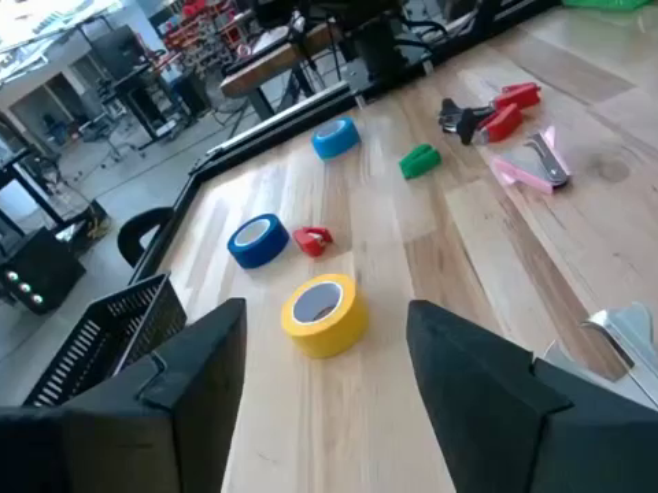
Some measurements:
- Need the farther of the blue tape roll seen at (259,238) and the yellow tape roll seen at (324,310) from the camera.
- the blue tape roll
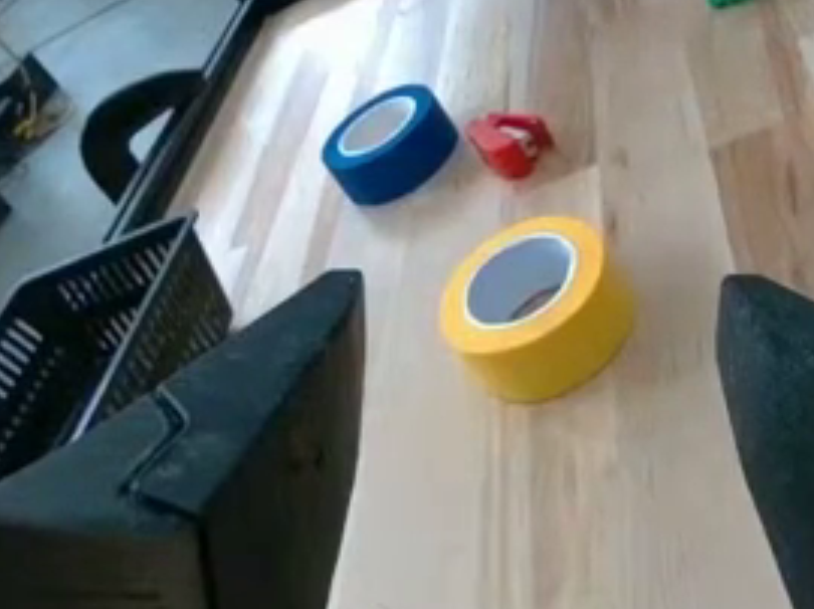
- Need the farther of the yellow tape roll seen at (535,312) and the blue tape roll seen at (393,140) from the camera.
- the blue tape roll
